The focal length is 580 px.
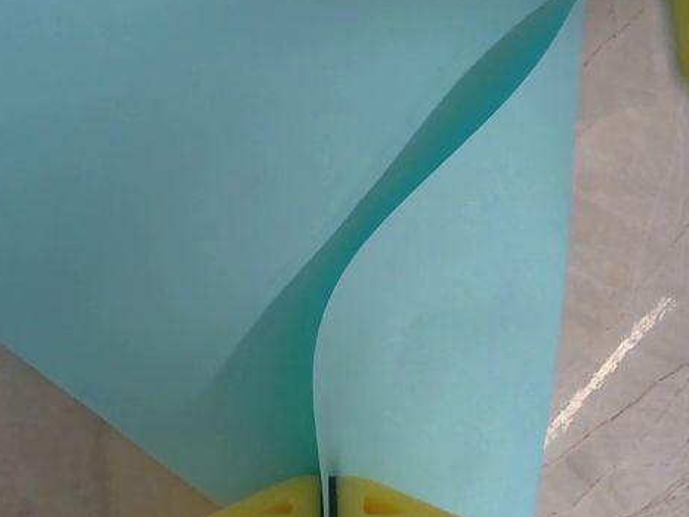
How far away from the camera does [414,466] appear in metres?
0.10

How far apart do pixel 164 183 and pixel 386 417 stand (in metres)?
0.05

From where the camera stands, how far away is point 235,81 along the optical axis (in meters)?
0.08

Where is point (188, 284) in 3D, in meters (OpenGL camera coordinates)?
(-0.021, -0.004, -0.079)

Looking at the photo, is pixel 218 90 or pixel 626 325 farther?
pixel 626 325

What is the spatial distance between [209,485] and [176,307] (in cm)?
2.8

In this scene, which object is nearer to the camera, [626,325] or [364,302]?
[364,302]

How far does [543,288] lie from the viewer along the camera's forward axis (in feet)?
0.33

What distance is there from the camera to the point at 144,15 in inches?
2.86

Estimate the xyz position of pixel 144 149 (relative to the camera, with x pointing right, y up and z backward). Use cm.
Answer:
(-2.6, 1.4, -7.5)

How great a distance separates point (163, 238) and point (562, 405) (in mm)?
78

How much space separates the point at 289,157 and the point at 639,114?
64 mm

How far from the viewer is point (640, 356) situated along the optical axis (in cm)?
11.3

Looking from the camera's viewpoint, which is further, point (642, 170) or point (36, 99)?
point (642, 170)

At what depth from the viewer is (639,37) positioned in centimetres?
10.0

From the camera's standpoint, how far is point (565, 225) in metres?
0.10

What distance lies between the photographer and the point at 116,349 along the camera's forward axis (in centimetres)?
7.7

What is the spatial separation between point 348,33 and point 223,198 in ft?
0.10

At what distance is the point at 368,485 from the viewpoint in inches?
3.27

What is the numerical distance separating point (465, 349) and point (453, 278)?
13 millimetres

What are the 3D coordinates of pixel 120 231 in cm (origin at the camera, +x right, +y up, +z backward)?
(-2.9, 0.4, -7.5)
